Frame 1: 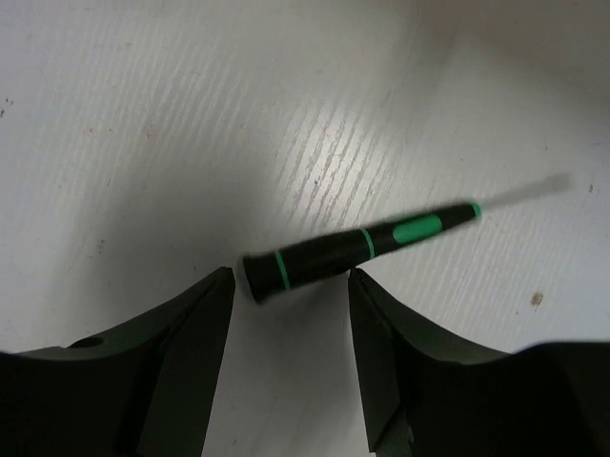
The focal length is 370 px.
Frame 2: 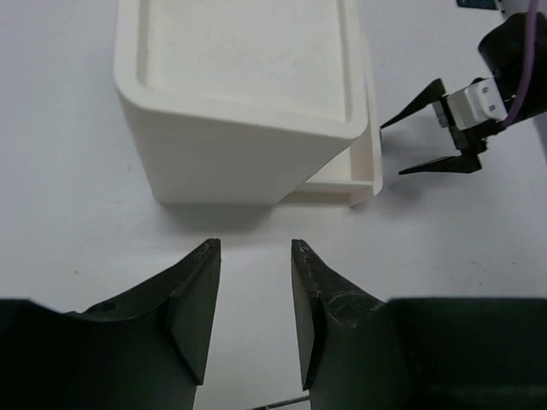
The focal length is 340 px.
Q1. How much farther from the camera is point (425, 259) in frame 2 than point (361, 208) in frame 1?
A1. 39.6 cm

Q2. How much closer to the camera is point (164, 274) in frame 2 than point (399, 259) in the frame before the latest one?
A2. 5.5 cm

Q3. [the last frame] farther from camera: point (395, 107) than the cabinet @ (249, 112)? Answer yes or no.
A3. yes

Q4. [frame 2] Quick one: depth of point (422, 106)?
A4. 44.6 cm

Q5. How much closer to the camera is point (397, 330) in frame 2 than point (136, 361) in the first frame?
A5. 3.0 cm

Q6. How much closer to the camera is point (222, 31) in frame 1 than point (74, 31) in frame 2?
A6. 35.1 cm

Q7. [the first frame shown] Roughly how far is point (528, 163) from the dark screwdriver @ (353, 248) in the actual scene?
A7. 8.6 cm

